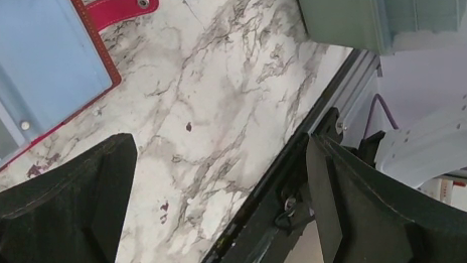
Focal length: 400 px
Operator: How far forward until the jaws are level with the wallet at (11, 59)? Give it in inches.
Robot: It's 3.6 in.
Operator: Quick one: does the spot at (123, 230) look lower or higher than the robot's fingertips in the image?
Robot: The spot at (123, 230) is lower in the image.
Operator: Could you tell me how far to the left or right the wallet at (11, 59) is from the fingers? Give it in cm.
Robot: About 13.4 cm to the left, I think.
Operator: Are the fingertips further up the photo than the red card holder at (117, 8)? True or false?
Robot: False.
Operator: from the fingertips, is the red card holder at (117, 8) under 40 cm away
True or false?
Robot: True
